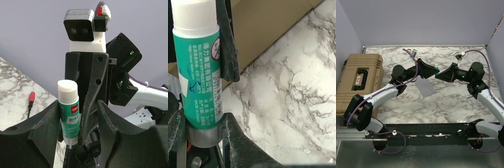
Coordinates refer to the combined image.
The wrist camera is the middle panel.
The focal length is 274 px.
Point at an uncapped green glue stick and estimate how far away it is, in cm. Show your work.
Position in the image: (198, 73)
Edge pixels: (177, 66), (219, 64)
Size in pixels = sqrt((219 - 177)^2 + (66 - 64)^2) = 42 px
Actual size: about 1.8 cm
Depth = focal length * actual size / size in pixels = 274 * 1.8 / 42 = 11.7 cm
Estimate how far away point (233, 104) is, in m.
0.610
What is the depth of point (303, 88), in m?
0.497
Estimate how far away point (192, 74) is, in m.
0.115
